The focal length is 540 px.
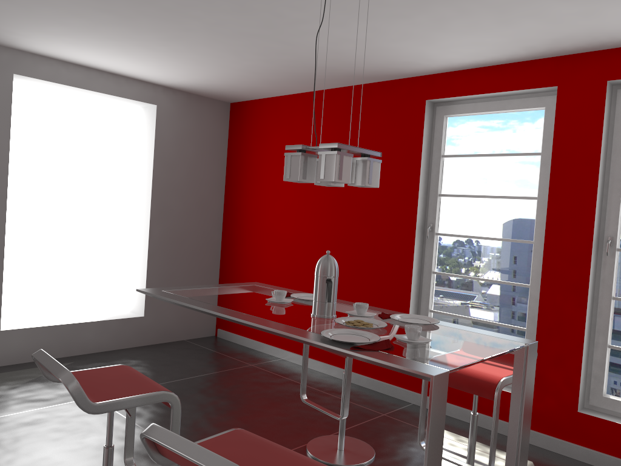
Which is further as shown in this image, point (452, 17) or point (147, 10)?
point (147, 10)

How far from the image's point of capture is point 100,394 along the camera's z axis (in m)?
1.93

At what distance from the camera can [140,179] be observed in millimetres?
5481

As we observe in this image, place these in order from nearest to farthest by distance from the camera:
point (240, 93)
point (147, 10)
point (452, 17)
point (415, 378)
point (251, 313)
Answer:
point (251, 313), point (452, 17), point (147, 10), point (415, 378), point (240, 93)

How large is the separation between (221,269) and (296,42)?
3019mm

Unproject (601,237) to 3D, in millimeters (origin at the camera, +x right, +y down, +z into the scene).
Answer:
(1889, 29, 3486)

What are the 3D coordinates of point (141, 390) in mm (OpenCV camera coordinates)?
(-628, 585, 2000)

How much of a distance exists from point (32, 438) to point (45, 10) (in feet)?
8.62

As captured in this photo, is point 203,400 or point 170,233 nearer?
point 203,400

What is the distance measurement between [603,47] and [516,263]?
150 cm

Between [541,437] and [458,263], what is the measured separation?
1325 millimetres

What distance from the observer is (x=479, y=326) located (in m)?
4.04

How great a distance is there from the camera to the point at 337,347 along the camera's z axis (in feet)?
5.90

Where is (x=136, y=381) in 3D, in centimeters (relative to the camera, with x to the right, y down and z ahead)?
(-68, 58, 209)

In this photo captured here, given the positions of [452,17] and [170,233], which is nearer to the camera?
[452,17]

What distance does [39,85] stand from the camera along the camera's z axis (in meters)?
4.74

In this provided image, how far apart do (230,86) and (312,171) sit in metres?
3.12

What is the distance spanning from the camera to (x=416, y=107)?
4.31 meters

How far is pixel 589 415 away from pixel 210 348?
347 centimetres

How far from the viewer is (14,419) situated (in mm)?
3426

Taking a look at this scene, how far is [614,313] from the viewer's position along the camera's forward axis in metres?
3.42

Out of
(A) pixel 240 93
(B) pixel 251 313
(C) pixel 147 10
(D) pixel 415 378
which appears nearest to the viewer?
(B) pixel 251 313

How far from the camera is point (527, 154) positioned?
382 cm
